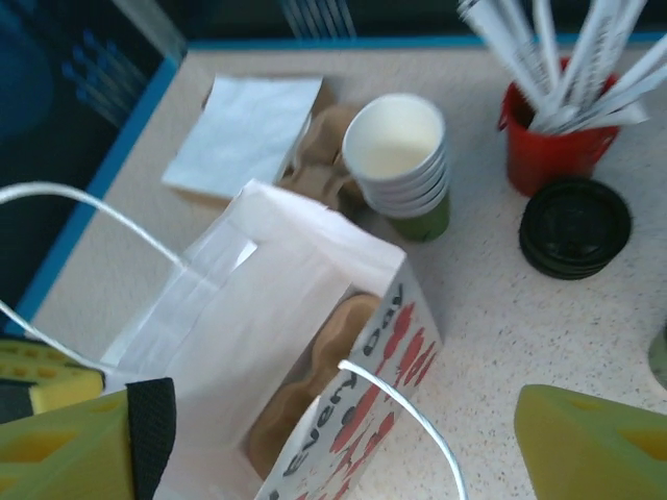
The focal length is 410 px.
Work out how far the point at 624,423 is from the camera's viewpoint. Answer in m. No need to be exact. roughly 0.07 m
How far is the point at 168,288 located from the point at 51,173 (m)? No need to be exact. roughly 0.65 m
From this vantage point, how far off is the point at 612,25 (m)? No need to be exact. roughly 0.34 m
distance camera the point at 168,288
Answer in m. No need to be exact. roughly 0.26 m
Distance of the point at 76,471 from the lens (m)? No need to be exact. roughly 0.06 m
What's the depth to the point at 51,173 (m)? No need to be exact. roughly 0.73 m
i need the depth for the point at 540,343
Answer in m. No need to be exact. roughly 0.40 m
